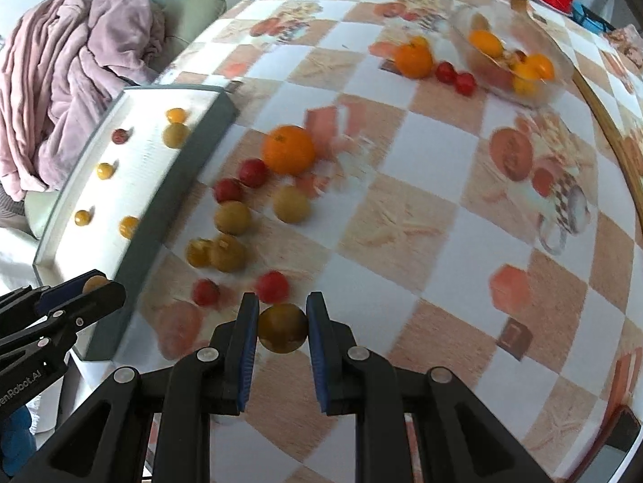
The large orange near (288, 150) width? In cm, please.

about 3.8 centimetres

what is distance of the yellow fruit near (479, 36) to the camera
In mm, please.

about 157 millimetres

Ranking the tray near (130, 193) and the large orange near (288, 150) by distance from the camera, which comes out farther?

the tray

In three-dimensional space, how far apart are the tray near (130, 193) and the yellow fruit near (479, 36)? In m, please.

about 0.392 metres

